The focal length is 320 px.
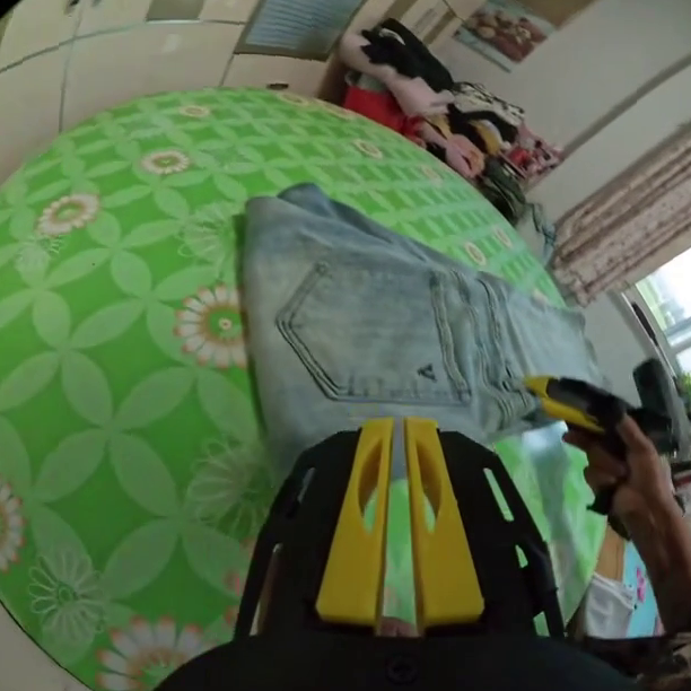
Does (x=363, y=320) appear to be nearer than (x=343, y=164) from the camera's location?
Yes

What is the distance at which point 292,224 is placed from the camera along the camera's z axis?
0.32m

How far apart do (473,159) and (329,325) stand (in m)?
1.67

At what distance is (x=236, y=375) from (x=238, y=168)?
0.31 m

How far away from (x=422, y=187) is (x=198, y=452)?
25.62 inches

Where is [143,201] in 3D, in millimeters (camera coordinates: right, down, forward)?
(-219, -167, 299)

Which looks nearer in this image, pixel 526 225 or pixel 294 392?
pixel 294 392

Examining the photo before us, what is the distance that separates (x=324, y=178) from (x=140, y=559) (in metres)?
0.51

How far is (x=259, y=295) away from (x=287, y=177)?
0.25m

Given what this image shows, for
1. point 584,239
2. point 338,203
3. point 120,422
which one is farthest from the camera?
point 584,239

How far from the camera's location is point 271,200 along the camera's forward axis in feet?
1.06

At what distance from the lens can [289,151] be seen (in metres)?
0.48

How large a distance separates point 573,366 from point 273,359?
2.120ft

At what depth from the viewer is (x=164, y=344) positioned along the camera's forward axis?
230 millimetres

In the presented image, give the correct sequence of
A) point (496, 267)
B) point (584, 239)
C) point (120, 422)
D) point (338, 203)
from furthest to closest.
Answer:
point (584, 239) > point (496, 267) > point (338, 203) > point (120, 422)

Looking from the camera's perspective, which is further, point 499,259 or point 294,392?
point 499,259

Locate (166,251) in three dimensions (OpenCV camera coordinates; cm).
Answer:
(-16.9, -9.6, 27.7)

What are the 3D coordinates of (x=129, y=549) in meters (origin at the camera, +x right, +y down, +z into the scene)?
(-0.141, 0.114, 0.145)

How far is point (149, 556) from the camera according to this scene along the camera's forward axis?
0.15 metres

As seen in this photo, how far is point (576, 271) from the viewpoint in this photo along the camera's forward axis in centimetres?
165.6

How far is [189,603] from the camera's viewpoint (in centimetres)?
14.0

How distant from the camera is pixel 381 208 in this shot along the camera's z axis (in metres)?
0.49

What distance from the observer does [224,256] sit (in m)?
0.30
